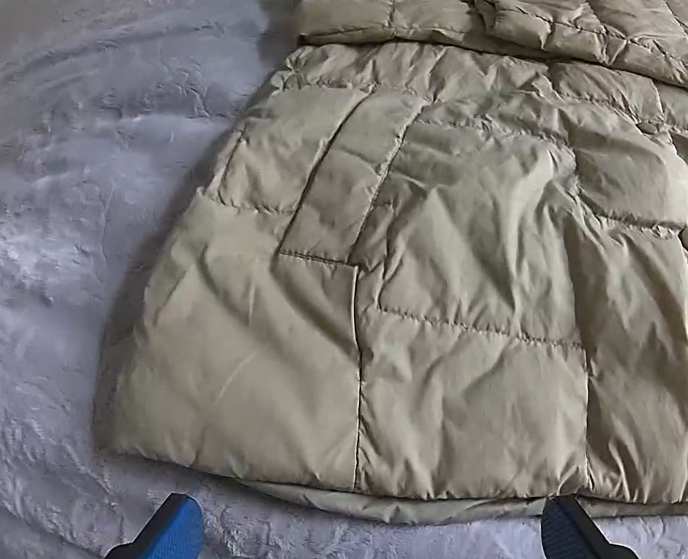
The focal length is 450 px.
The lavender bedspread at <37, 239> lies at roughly 283 mm from the camera.
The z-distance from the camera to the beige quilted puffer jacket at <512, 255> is 192 mm.
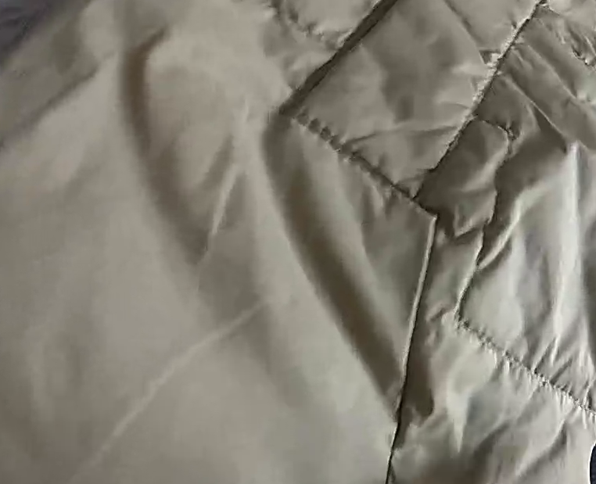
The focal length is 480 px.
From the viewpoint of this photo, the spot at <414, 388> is 88 mm away.
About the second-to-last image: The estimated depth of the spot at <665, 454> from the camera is 147 mm.
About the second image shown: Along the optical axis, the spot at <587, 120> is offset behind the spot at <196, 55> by 41 mm.
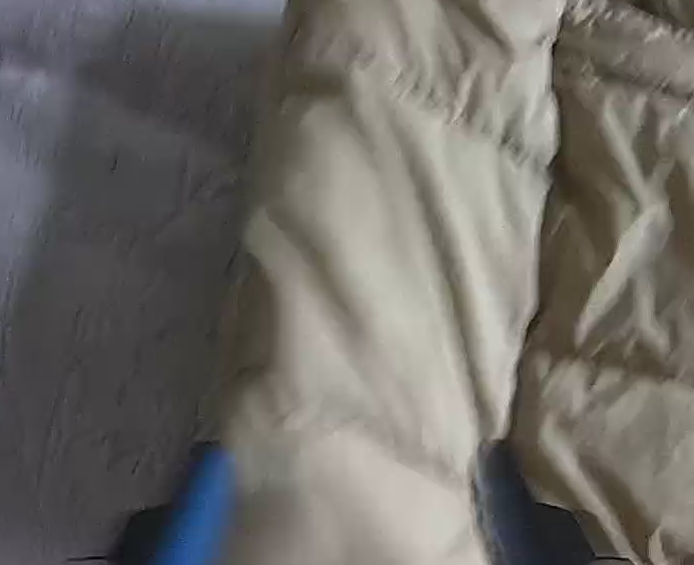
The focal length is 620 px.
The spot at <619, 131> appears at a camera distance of 223 mm.
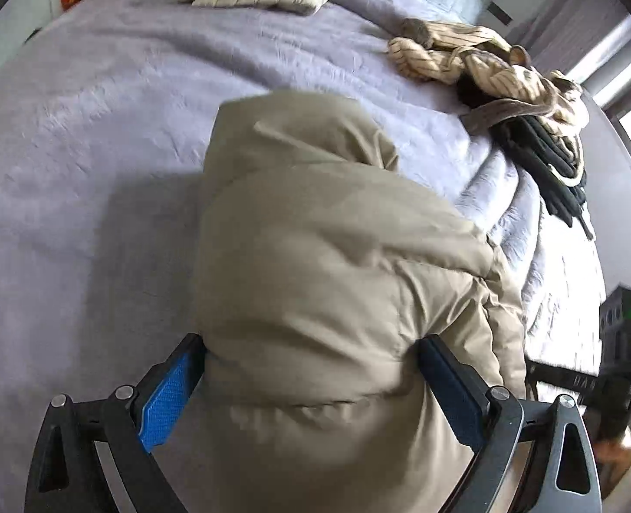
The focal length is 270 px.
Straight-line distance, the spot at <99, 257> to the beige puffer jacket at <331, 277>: 188 mm.
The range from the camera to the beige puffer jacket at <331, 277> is 95 mm.
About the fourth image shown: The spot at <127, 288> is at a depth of 160 mm.
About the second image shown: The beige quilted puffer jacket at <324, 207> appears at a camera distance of 92 mm.
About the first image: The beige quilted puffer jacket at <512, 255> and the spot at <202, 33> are 368 mm apart.
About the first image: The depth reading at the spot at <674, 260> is 186 mm.
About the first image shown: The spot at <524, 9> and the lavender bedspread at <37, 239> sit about 410 mm from each other.
